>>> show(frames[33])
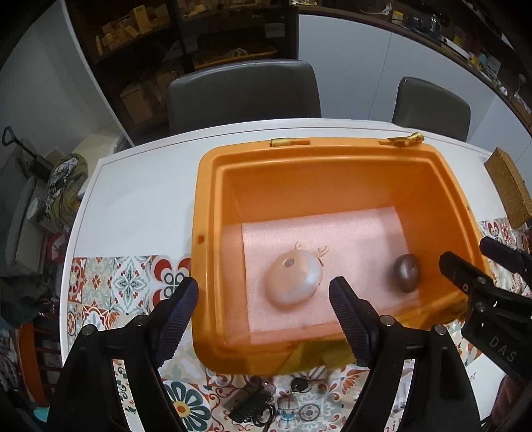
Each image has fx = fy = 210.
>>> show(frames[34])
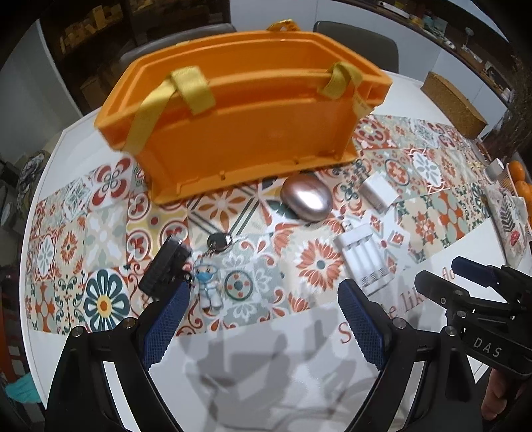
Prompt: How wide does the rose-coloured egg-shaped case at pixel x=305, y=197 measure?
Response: approx. 2.5in

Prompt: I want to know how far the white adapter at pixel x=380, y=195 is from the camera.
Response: approx. 9.0in

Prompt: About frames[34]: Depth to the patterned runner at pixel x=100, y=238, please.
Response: approx. 8.8in

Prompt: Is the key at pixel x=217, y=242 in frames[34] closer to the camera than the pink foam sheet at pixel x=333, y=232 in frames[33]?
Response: yep

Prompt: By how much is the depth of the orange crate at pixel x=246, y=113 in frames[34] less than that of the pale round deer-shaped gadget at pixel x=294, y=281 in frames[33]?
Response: 2.8in

